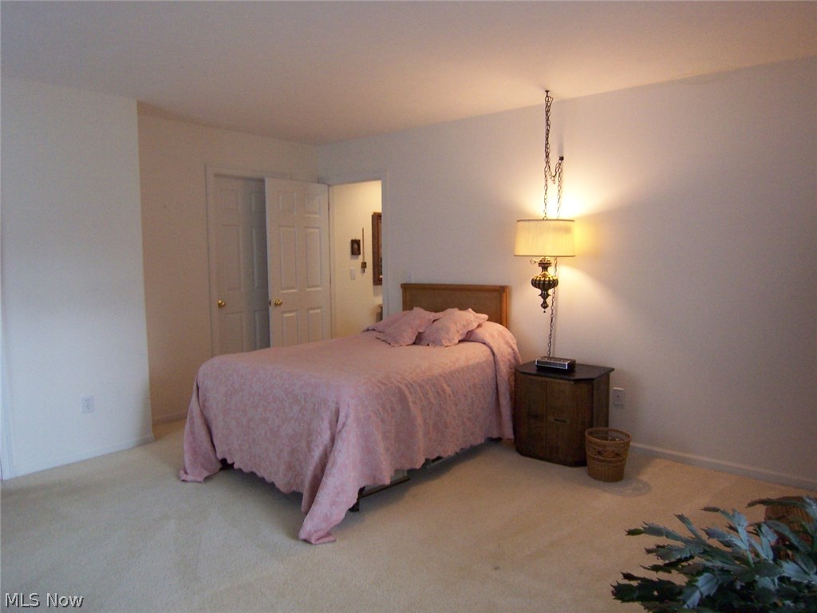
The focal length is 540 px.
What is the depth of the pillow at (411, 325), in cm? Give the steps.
Endpoints: (380, 339), (438, 314)
Real size: about 50.2 cm
Size in pixels = sqrt((438 - 380)^2 + (339 - 314)^2) = 63 px
Distance = focal length * real size / size in pixels = 540 * 50.2 / 63 = 430.3 cm
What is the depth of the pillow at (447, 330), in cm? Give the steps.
Endpoints: (416, 343), (487, 316)
Real size: about 58.0 cm
Size in pixels = sqrt((487 - 416)^2 + (343 - 316)^2) = 76 px
Distance = focal length * real size / size in pixels = 540 * 58.0 / 76 = 412.1 cm
